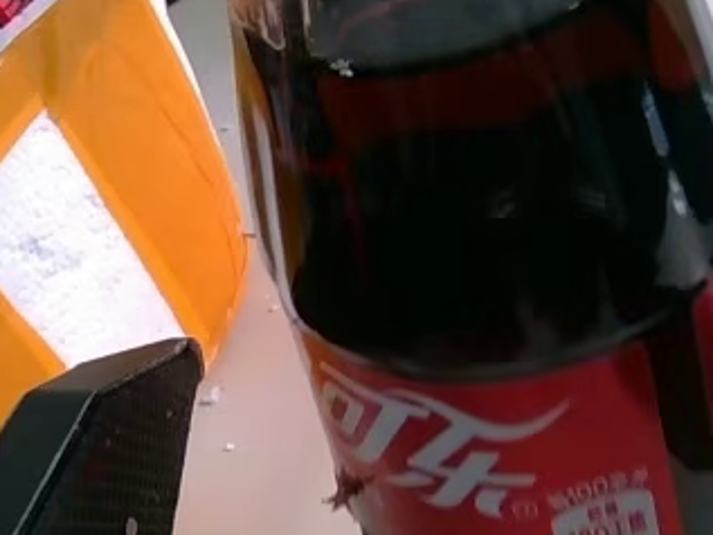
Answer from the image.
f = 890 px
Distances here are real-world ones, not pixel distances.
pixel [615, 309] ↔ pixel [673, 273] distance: 0.6 cm
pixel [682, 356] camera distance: 7.9 cm
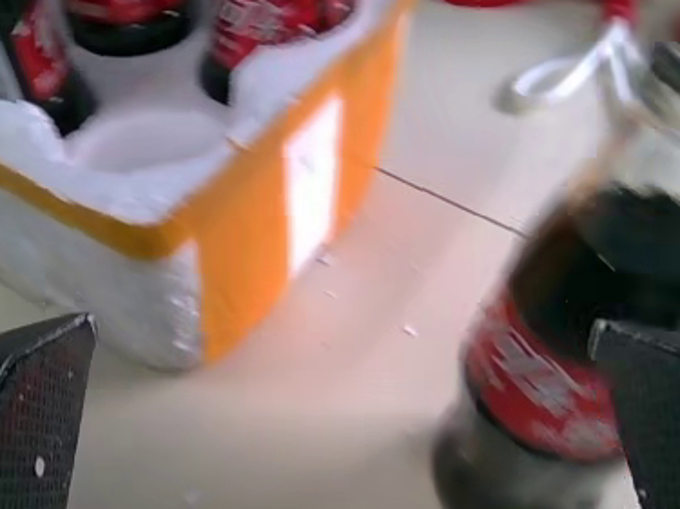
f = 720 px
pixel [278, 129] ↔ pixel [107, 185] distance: 5.9 cm
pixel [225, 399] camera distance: 27.2 cm
